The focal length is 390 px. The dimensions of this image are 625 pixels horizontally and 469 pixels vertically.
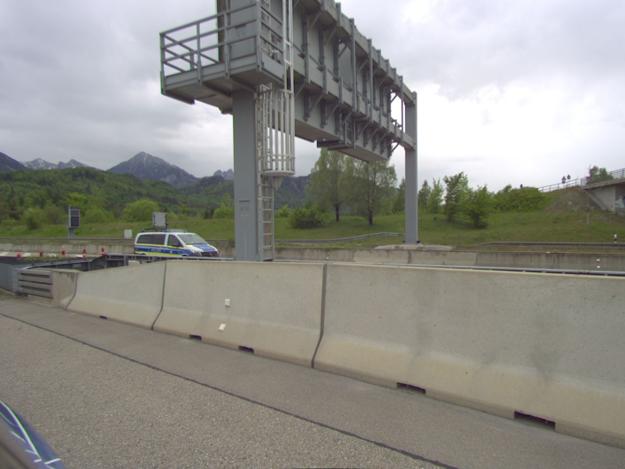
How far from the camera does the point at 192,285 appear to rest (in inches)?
245

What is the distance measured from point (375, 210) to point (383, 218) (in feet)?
24.1

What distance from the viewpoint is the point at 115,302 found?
7.74 meters

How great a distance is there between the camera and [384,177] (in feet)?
159

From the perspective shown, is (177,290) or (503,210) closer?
(177,290)

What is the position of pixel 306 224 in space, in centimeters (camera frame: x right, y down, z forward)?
(-84, -132, 5467)

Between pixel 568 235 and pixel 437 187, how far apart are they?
24288 mm

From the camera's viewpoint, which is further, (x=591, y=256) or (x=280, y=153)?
(x=591, y=256)

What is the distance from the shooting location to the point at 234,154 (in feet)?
30.4

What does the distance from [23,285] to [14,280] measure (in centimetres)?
84

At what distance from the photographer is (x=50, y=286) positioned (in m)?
10.0

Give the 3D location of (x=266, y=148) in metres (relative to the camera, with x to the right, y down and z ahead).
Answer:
(-1.07, -1.99, 9.32)

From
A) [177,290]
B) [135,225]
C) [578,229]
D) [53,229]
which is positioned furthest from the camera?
[53,229]

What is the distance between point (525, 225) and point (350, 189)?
903 inches

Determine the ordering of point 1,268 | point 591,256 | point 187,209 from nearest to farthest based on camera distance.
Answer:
point 1,268, point 591,256, point 187,209

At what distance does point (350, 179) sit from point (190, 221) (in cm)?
4057

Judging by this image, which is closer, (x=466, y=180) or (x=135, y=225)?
(x=466, y=180)

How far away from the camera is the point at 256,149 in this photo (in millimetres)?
8916

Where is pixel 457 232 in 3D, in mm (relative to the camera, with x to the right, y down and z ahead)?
(17363, -221, 45936)

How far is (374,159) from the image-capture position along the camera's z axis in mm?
19465

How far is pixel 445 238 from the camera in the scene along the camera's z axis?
3958 cm

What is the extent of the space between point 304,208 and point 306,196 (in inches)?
82.7

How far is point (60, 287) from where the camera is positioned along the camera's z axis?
375 inches
